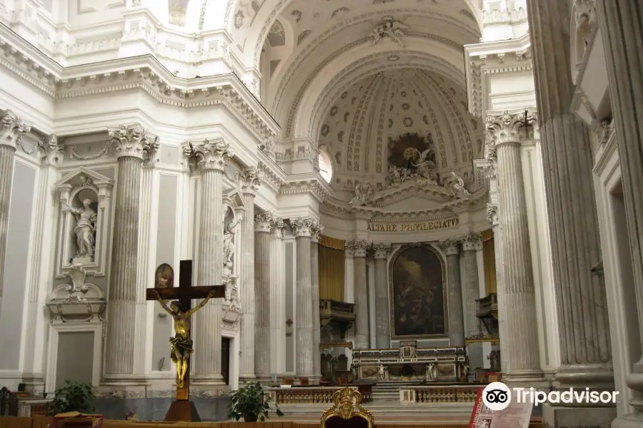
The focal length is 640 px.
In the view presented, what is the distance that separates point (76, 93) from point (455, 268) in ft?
64.2

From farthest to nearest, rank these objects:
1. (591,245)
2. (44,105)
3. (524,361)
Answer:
(44,105)
(524,361)
(591,245)

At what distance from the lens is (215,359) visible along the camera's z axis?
679 inches

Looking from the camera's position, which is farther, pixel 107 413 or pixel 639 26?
pixel 107 413

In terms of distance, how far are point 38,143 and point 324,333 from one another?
53.5ft

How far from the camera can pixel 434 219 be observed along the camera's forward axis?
104ft

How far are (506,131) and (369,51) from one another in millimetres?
12403

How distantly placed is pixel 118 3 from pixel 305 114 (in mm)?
10235

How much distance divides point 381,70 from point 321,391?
619 inches

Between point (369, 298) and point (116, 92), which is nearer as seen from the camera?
point (116, 92)

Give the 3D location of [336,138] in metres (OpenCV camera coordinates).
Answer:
(0.76, -3.78, 31.95)

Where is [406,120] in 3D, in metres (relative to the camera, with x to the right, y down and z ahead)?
(4.34, -4.78, 33.00)

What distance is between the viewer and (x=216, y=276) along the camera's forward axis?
1769 cm

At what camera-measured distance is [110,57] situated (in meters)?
18.0

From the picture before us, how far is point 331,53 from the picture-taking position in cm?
2708

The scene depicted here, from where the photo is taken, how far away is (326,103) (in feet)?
92.3

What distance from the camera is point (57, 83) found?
1756 centimetres

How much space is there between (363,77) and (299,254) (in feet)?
28.2

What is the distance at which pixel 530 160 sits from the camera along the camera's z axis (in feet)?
53.0

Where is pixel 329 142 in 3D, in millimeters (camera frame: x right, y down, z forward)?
(369, -3533, 31641)

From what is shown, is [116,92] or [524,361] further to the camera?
[116,92]

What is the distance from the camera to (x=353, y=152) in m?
32.7

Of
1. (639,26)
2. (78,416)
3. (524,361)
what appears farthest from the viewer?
(524,361)
